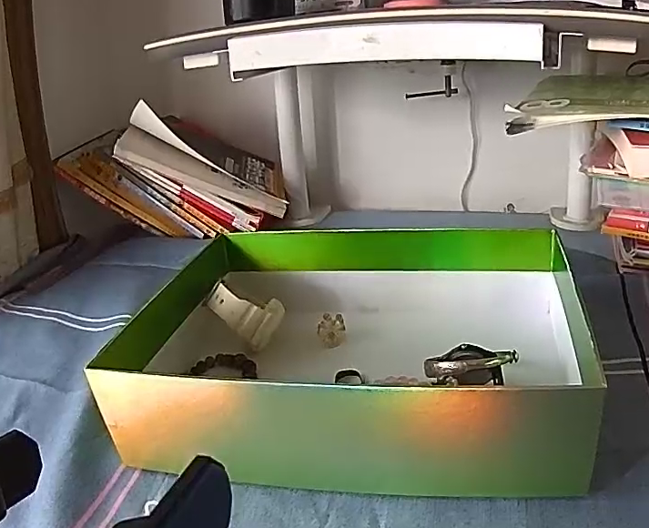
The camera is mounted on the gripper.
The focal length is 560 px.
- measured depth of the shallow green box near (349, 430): 25.9 centimetres.
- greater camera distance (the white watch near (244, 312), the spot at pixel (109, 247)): The spot at pixel (109, 247).
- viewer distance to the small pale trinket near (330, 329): 41.9 centimetres.
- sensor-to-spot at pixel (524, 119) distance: 41.2 centimetres.
